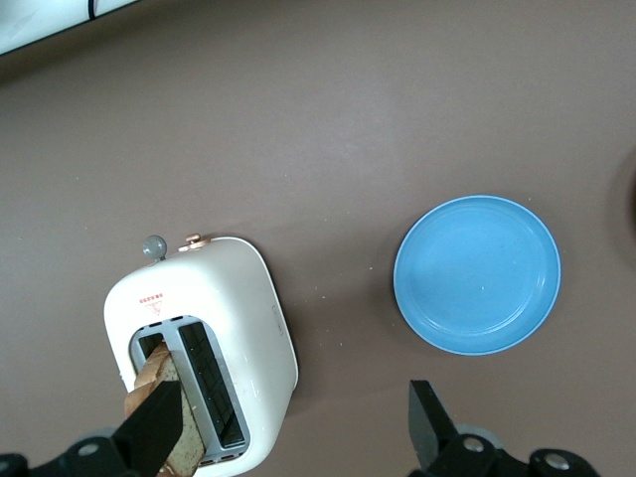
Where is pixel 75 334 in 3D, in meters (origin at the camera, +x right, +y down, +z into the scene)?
(-0.351, 0.131, 0.544)

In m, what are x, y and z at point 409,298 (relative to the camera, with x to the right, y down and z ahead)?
(0.112, 0.071, 0.488)

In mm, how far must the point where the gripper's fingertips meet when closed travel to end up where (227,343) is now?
205

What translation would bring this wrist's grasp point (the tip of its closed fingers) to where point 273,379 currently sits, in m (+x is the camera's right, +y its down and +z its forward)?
(-0.039, 0.078, 0.232)

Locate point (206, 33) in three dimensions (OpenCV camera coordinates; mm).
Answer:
(-141, -257, 470)

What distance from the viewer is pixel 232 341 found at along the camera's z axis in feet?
1.158

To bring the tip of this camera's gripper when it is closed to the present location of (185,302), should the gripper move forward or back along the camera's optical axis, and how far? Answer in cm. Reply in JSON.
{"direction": "forward", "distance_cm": 18.4}

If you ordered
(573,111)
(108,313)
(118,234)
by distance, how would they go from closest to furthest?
(108,313)
(573,111)
(118,234)

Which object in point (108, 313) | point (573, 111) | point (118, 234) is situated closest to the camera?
point (108, 313)

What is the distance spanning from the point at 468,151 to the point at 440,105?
0.212 ft

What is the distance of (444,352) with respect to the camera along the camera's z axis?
50.6 cm

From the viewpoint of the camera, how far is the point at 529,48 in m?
0.445

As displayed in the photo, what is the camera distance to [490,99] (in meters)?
0.456

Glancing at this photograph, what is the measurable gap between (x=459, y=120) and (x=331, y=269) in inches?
9.50

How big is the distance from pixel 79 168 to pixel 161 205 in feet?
0.395

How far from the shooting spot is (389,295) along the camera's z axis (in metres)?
0.500

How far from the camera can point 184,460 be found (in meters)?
0.333

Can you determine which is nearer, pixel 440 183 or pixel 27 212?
pixel 440 183

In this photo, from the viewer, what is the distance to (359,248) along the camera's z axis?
49.4 cm

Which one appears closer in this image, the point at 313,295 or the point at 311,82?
the point at 311,82

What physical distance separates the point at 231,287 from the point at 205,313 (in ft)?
0.111

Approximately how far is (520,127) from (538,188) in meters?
0.077

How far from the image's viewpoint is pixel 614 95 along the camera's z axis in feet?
1.460

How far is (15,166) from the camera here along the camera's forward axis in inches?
20.23

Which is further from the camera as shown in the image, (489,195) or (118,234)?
(118,234)

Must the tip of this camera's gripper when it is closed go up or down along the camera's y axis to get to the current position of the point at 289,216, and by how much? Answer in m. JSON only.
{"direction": "up", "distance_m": 0.096}

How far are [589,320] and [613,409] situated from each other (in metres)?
0.127
